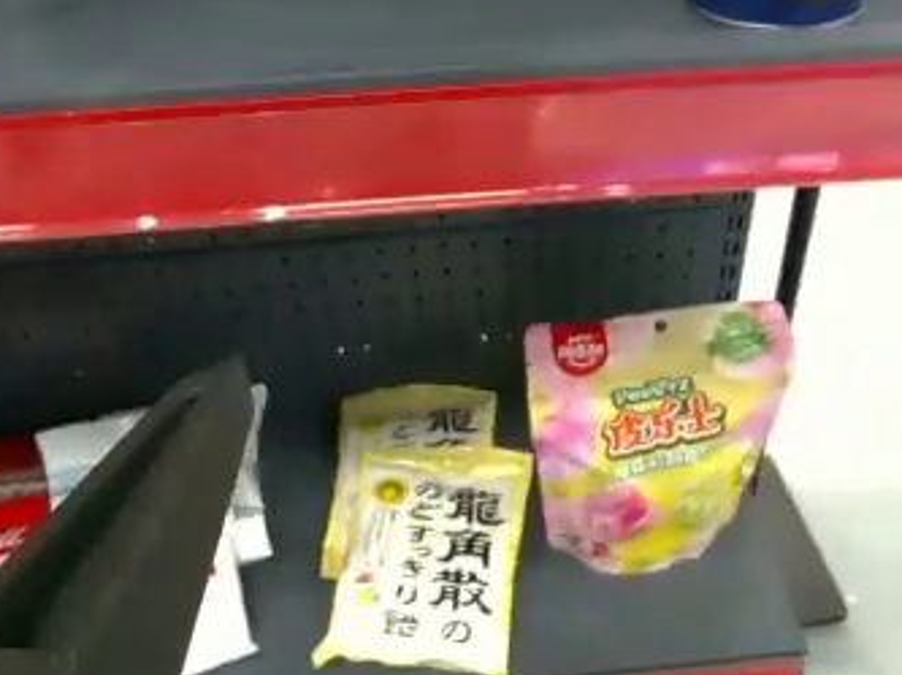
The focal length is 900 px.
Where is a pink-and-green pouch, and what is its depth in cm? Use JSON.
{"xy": [659, 435], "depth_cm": 58.1}
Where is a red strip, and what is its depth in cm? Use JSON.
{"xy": [467, 153], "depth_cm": 30.1}
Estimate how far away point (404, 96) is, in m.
0.29
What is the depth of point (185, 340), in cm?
74.1
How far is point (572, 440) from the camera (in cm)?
58.0
